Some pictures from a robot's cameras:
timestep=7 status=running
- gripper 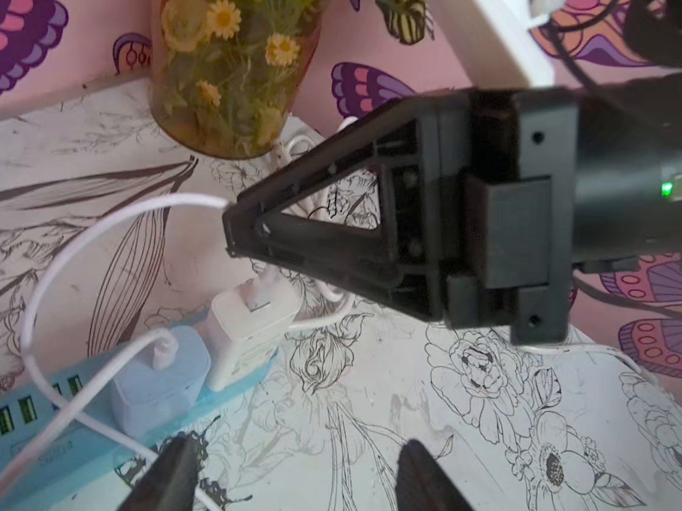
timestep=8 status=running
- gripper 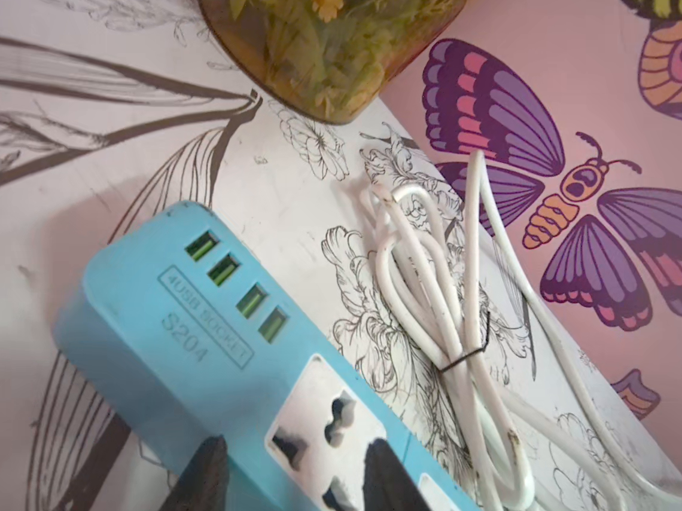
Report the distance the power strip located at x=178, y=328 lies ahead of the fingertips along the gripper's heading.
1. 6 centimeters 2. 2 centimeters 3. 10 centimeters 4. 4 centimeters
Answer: 2
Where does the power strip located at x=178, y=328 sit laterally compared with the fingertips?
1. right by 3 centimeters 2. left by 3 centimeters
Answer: 2
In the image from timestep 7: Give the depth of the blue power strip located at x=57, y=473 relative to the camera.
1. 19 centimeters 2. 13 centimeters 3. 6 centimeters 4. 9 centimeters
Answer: 1
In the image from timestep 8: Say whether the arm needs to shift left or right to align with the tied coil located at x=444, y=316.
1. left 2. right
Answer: 2
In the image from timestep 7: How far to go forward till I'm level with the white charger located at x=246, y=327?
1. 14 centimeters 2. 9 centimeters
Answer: 2
